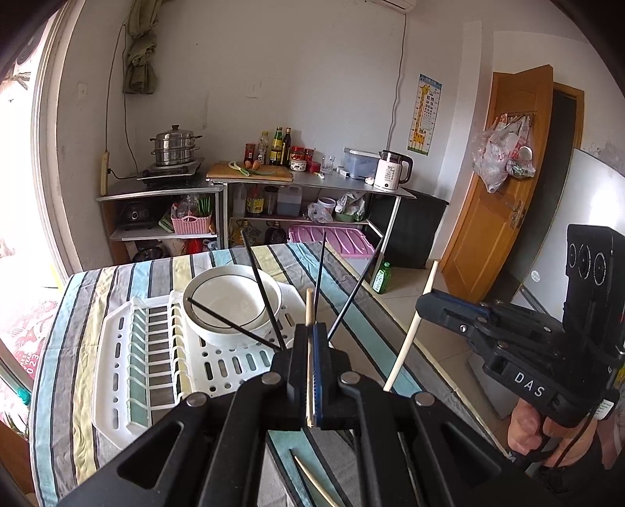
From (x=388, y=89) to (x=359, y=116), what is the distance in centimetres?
33.4

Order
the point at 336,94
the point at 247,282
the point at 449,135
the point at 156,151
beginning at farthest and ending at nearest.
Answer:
the point at 449,135, the point at 336,94, the point at 156,151, the point at 247,282

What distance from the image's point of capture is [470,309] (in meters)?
0.133

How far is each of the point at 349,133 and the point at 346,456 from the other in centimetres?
171.6

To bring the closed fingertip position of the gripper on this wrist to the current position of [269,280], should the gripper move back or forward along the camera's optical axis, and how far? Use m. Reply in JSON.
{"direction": "forward", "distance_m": 0.261}

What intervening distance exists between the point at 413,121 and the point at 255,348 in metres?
1.911

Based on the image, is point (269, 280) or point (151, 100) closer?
point (269, 280)

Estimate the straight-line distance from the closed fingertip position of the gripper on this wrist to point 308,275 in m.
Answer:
0.425

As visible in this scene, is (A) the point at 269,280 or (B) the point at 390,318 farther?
(B) the point at 390,318

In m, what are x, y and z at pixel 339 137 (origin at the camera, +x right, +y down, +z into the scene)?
(0.213, -0.899, 1.469)

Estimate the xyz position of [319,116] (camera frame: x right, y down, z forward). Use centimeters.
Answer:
(7.0, -100.3, 136.5)

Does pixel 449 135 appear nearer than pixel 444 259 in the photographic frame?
Yes

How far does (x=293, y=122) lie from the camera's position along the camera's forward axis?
135.5cm

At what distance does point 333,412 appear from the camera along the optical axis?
66mm

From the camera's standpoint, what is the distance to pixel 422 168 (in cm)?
173.5

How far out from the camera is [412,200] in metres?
1.678

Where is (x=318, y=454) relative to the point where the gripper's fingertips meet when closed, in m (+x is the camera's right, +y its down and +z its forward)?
(0.013, 0.202, 0.107)

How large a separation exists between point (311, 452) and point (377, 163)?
1529 millimetres

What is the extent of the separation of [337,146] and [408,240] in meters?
0.946

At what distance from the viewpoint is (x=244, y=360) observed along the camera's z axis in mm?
340

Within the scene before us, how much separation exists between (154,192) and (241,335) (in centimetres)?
103.1

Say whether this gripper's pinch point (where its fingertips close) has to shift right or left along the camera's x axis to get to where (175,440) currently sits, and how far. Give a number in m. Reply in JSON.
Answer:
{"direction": "left", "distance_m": 0.039}

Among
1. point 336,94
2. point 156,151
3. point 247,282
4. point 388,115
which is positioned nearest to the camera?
point 247,282

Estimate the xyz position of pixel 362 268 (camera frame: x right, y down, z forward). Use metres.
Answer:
(0.340, 0.002, 1.503)

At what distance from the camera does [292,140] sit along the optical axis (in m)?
1.422

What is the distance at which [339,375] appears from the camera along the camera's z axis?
8.0 cm

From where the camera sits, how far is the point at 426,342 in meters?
1.325
